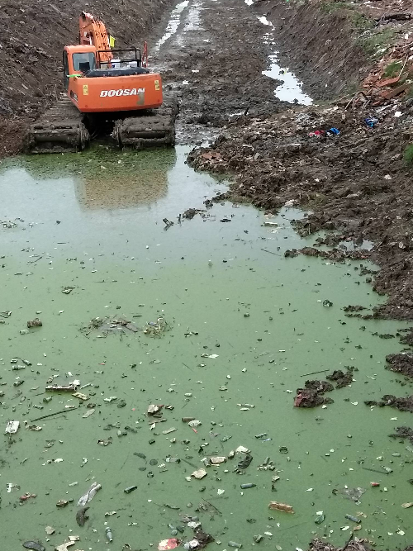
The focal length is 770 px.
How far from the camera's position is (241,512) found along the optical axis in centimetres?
607

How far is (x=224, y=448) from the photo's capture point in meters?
6.78

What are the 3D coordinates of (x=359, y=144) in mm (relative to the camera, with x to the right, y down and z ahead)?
(2916, -2515, 14671)

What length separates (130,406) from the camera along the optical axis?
7.43 metres

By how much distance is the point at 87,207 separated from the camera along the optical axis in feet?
42.9

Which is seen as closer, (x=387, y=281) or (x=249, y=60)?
(x=387, y=281)

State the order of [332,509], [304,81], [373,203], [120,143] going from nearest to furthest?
[332,509]
[373,203]
[120,143]
[304,81]

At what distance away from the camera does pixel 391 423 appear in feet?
23.3

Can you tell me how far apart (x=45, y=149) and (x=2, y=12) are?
31.4ft

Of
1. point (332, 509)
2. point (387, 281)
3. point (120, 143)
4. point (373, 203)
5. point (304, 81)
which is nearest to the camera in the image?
point (332, 509)

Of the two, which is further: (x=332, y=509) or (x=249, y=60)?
(x=249, y=60)

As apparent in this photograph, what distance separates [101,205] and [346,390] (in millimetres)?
6823

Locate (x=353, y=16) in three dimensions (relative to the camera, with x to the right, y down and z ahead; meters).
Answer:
(4.59, -8.06, 23.64)

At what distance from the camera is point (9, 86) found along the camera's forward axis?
19706 millimetres

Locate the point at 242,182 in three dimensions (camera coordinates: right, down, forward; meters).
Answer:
(0.64, -1.67, 13.70)

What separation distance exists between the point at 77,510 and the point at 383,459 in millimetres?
2537

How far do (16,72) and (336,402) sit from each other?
53.0ft

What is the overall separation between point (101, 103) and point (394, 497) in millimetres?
11726

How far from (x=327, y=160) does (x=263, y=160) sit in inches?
48.6

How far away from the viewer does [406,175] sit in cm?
1257

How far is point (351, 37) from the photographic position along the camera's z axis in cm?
2206

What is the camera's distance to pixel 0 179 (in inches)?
589

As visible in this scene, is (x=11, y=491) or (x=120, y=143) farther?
(x=120, y=143)
